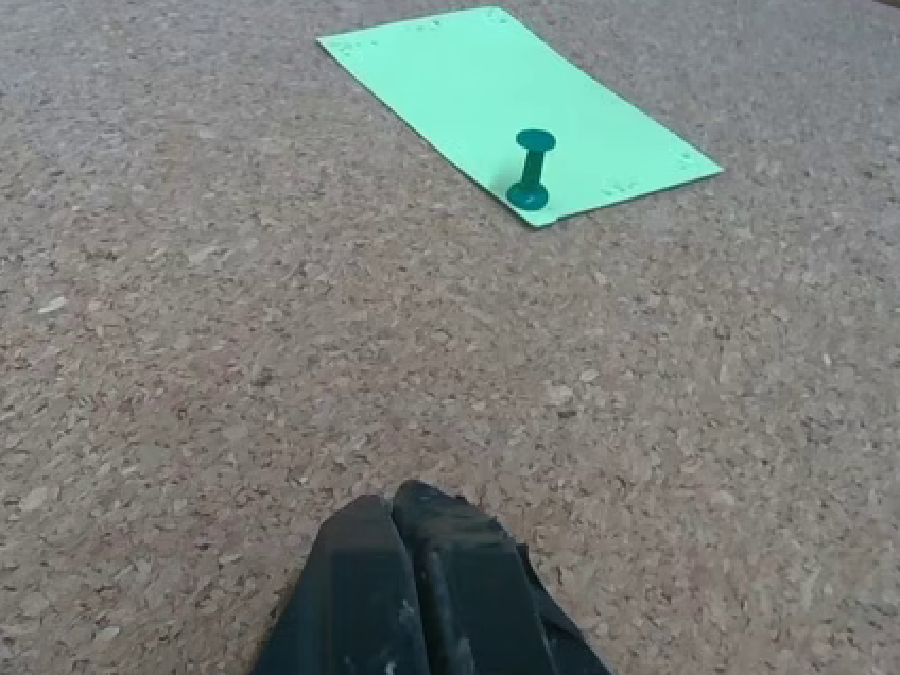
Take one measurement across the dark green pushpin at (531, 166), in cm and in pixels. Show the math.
True size ≈ 1.3 cm
Edge pixels: (525, 208), (537, 130)
Apparent size = sqrt((537 - 525)^2 + (208 - 130)^2) = 79 px
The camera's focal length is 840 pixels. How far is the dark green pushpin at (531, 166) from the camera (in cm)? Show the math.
Depth = focal length * true size / apparent size = 840 * 1.3 / 79 = 13.8 cm
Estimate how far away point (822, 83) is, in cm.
19.6
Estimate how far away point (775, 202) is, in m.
0.162
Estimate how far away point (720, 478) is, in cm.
11.7
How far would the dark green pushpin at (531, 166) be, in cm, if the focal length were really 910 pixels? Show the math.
Depth = focal length * true size / apparent size = 910 * 1.3 / 79 = 15.0 cm
